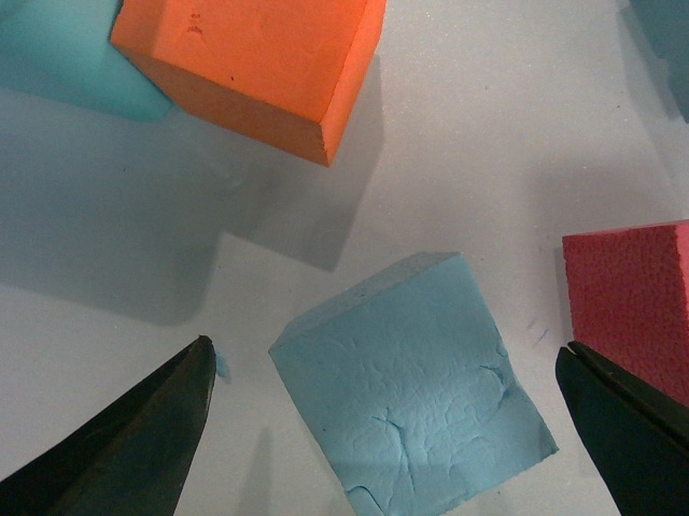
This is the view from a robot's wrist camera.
I want to know how far the surface at x=74, y=226 is from the camera. I need it in centimeters.

It's about 17.2 centimeters away.

I want to know how far the surface at x=129, y=44 is from the camera. I need it in centimeters.

It's about 11.0 centimeters away.

I want to know how far the surface at x=41, y=181 is from the camera. I need it in centimeters.

It's about 17.1 centimeters away.

